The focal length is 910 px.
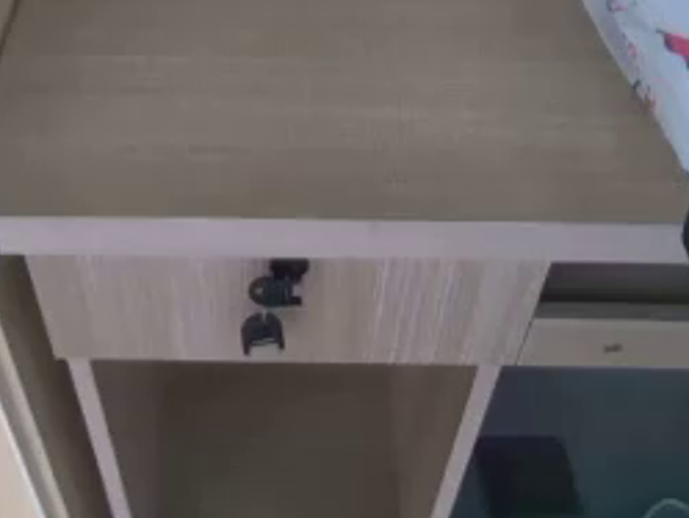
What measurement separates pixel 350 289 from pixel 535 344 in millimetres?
131

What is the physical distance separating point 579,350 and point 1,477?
0.410m

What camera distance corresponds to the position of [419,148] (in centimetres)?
49.3

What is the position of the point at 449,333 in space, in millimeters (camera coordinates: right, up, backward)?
(62, -46, -551)

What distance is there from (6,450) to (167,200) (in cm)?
26.3

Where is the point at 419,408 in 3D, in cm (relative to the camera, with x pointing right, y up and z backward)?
(6.8, -14.1, -85.0)

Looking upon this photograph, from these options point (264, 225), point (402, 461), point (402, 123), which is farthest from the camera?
point (402, 461)

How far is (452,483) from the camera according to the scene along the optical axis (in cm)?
73.3

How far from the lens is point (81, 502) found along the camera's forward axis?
73.6 centimetres

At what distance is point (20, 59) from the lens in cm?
51.5

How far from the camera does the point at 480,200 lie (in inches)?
18.52

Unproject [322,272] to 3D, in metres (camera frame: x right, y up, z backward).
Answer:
(-0.013, -0.009, -0.496)

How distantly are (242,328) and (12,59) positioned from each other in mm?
209

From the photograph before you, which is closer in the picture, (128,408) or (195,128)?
(195,128)

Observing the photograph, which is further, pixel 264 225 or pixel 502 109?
pixel 502 109

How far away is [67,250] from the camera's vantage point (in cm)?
45.2

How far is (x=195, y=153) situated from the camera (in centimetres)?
47.6

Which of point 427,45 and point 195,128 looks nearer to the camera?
point 195,128

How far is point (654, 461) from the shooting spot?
115.3cm

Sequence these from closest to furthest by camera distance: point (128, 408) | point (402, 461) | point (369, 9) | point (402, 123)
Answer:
point (402, 123)
point (369, 9)
point (128, 408)
point (402, 461)

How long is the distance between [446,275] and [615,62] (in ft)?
0.557

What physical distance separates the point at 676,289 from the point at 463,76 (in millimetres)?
181

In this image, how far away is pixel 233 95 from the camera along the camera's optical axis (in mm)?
508
